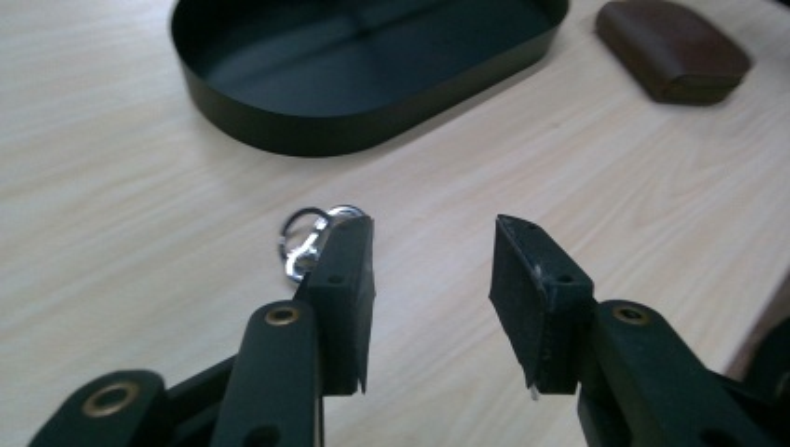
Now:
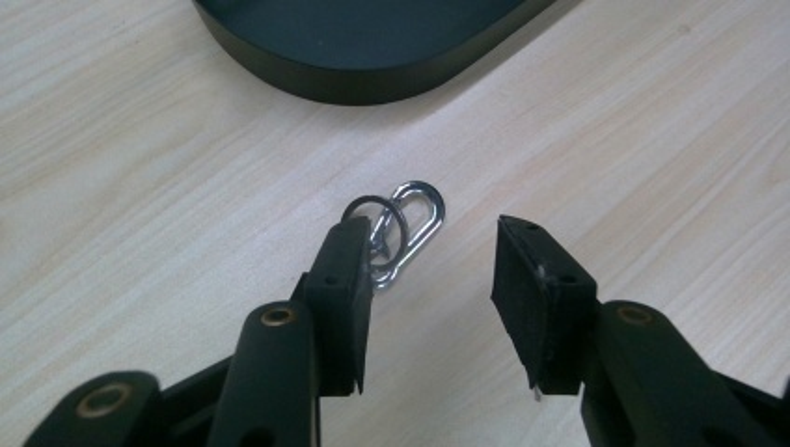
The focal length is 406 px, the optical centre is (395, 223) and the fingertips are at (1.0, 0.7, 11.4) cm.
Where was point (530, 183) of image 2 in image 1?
[444, 216]
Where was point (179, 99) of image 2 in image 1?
[159, 145]
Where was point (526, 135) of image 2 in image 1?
[440, 183]
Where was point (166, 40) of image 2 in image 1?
[158, 107]
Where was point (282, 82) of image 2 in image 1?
[246, 135]
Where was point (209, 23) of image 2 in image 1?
[195, 91]
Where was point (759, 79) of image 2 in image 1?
[614, 158]
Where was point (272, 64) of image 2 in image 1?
[241, 115]
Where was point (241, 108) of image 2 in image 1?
[208, 154]
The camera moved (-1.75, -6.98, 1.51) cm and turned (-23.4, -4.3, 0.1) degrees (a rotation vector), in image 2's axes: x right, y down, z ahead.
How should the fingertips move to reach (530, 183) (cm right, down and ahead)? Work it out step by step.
Same point in image 1: (444, 216)
Lens distortion: small
With the camera's turn undone = (444, 216) rotated by (23.4, 4.3, -0.1) degrees = (482, 37)
Shift in y = 37 - 183 = -146 px
Pixels from centre = 37 - 223 = -186 px
Depth = (focal length * move down - pixels from centre * move ahead) / shift = (406 * (-6.98) - (-186) * 1.51) / (-146) = (-2833.88 - (-280.86)) / (-146) = -2553.02 / (-146) = 17.5 cm
Right of the camera = (x - centre x) * depth / focal length = (530 - 395) * 17.5 / 406 = 5.8 cm
Down from the camera = (y - centre y) * depth / focal length = (183 - 223) * 17.5 / 406 = -1.7 cm
Offset = (right, down, depth) - fingertips = (5.8, -1.7, 17.5) - (1.0, 0.7, 11.4) = (4.8, -2.4, 6.1) cm
If I closed now, would that point be between the fingertips? no
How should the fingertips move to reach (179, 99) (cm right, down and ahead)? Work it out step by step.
Same point in image 1: (159, 145)
Lens distortion: small
With the camera's turn undone = (159, 145) rotated by (23.4, 4.3, -0.1) degrees = (160, -45)
Shift in y = -45 - 99 = -144 px
Pixels from centre = -45 - 223 = -268 px
Depth = (focal length * move down - pixels from centre * move ahead) / shift = (406 * (-6.98) - (-268) * 1.51) / (-144) = (-2833.88 - (-404.68)) / (-144) = -2429.2 / (-144) = 16.9 cm
Right of the camera = (x - centre x) * depth / focal length = (179 - 395) * 16.9 / 406 = -9.0 cm
Down from the camera = (y - centre y) * depth / focal length = (99 - 223) * 16.9 / 406 = -5.2 cm
Offset = (right, down, depth) - fingertips = (-9.0, -5.2, 16.9) - (1.0, 0.7, 11.4) = (-10.0, -5.9, 5.5) cm
If I closed now, would that point be between the fingertips? no
